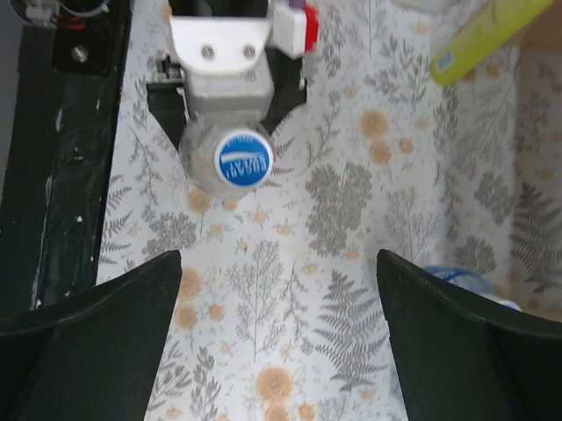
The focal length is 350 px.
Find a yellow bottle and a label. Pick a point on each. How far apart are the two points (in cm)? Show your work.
Yellow bottle: at (504, 17), depth ≈ 34.7 cm
Label: at (244, 160), depth ≈ 16.4 cm
Difference across the image ≈ 30.0 cm
Depth difference = 34.7 - 16.4 = 18.3 cm
Straight-line distance = √(difference across the image² + depth difference²) = √(30.0² + 18.3²) = 35.1 cm
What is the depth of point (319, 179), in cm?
45.8
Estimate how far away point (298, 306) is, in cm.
44.5
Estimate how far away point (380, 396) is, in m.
0.446
